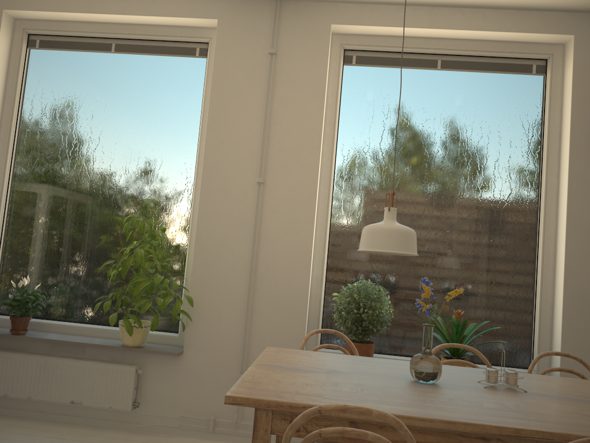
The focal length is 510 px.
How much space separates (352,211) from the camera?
11.3 ft

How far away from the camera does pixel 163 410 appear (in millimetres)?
3266

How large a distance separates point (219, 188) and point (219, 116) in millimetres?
485

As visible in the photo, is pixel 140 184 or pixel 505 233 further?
pixel 140 184

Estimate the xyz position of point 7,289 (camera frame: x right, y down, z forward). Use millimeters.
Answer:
(-2029, 505, 3610)

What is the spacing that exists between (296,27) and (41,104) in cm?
193

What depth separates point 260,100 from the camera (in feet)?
11.1

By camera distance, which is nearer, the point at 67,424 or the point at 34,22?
the point at 67,424

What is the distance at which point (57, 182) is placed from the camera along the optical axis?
365cm

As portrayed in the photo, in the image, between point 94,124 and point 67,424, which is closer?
point 67,424

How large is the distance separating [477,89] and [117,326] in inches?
116

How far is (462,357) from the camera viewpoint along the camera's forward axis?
314cm

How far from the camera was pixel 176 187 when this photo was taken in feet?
11.7

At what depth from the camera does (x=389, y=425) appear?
4.81 feet

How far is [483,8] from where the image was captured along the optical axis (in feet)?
10.9

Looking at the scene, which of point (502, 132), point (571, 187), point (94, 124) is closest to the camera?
point (571, 187)

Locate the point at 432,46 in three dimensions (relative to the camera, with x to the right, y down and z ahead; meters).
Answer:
(0.93, -1.16, 3.48)

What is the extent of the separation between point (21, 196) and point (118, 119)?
892mm

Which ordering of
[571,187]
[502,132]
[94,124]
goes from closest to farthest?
[571,187]
[502,132]
[94,124]

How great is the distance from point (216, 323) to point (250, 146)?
1176 millimetres

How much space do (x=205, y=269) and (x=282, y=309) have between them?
56 centimetres

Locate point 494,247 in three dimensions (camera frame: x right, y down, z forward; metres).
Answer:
(1.31, 0.19, 3.35)

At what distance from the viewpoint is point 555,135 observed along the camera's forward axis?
11.0 ft
